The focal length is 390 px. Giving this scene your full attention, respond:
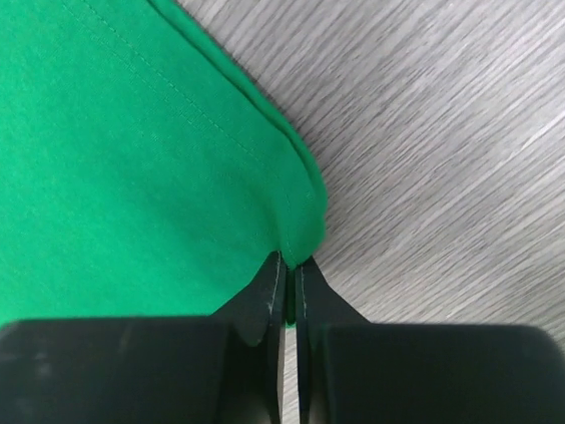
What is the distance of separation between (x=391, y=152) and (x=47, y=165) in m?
0.129

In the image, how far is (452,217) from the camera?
5.28 inches

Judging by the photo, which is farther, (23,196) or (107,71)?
(23,196)

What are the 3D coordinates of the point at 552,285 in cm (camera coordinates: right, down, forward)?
(9.8, 2.7, 13.6)

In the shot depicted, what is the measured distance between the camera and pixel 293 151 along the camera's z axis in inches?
5.23

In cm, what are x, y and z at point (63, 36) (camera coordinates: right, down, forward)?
(-7.2, -5.8, 13.2)

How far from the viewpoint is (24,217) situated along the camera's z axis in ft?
0.548

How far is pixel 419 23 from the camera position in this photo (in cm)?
11.3

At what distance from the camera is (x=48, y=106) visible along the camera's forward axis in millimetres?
144

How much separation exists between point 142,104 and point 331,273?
0.092m

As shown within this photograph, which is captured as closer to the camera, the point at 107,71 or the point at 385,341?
the point at 385,341

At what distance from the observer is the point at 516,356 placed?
0.105 ft

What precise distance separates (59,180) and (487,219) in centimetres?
16.0

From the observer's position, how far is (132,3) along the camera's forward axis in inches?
4.90

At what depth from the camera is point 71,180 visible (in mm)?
155

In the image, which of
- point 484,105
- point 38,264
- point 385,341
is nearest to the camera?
point 385,341

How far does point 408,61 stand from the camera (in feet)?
0.386

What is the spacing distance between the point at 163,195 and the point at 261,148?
44mm

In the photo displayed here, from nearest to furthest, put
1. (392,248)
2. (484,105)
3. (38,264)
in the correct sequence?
(484,105) < (392,248) < (38,264)

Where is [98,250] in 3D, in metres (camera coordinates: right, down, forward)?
(-0.077, 0.016, 0.167)

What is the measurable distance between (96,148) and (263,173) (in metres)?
0.064

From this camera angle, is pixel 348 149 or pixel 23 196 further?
pixel 23 196

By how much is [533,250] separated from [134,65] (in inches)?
5.92
